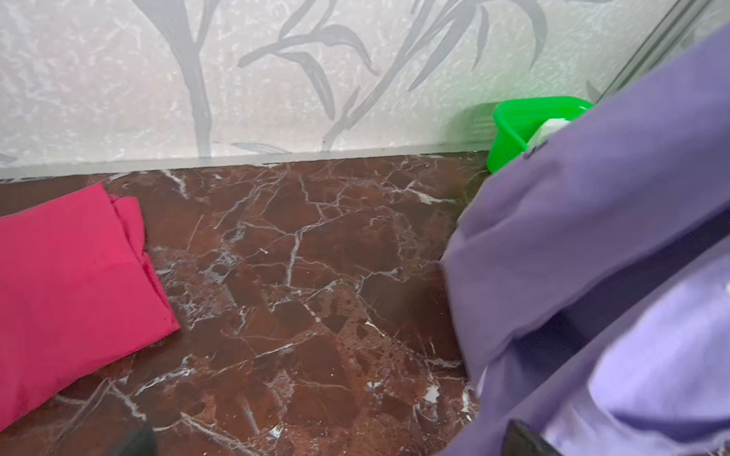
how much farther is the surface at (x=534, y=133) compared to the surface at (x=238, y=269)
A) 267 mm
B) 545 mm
A)
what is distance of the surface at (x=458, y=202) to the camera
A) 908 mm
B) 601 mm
B)
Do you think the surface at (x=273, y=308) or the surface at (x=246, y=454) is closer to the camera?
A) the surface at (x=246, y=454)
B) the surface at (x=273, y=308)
A)
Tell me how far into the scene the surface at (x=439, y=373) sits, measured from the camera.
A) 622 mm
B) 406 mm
B)
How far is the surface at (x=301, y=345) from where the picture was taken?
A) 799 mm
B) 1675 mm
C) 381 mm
C)
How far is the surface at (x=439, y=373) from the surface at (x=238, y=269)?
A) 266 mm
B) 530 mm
A)
